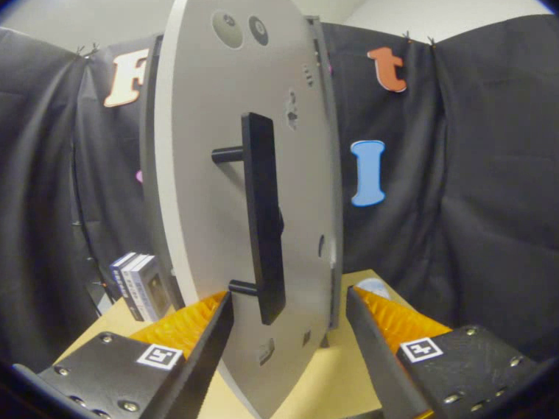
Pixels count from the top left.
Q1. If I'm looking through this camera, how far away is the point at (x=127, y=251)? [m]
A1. I'd say 0.879 m.

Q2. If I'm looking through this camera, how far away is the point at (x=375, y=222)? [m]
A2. I'd say 0.972 m.

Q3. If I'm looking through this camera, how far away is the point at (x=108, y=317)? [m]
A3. I'd say 0.680 m.

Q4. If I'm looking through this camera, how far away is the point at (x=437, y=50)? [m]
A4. I'd say 0.756 m.

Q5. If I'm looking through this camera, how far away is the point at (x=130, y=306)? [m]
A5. I'd say 0.668 m.

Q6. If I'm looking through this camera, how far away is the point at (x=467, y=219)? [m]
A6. I'd say 0.827 m.

